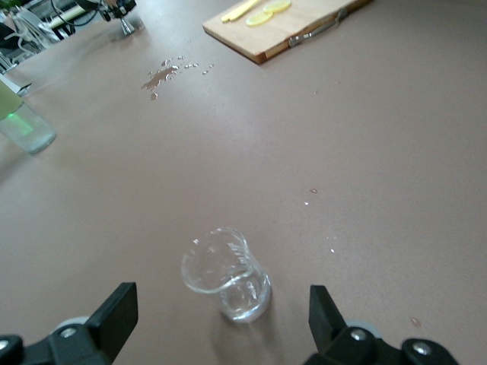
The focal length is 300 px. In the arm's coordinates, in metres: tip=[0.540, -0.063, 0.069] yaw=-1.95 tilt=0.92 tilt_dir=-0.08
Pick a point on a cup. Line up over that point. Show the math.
Cup: at (221, 268)
Spot straight below the gripper: (264, 326)
Offset right in the image: about -0.037 m
Offset up in the image: about 0.052 m
Image right, in the arm's axes = (cos(yaw), sin(yaw)) = (cos(-1.95), sin(-1.95)) = (-0.370, -0.929)
Image up, in the arm's axes = (-sin(yaw), cos(yaw)) = (0.929, -0.370)
Move = offset right * image right + offset up * image up = -0.037 * (-0.370, -0.929) + 0.052 * (0.929, -0.370) = (0.062, 0.015) m
Target = tip + move = (0.540, -0.063) + (0.062, 0.015) = (0.602, -0.048) m
Length of the move = sqrt(0.062^2 + 0.015^2) = 0.064 m
Lined up before the move (within 0.02 m)? 0.064 >= 0.02, so no
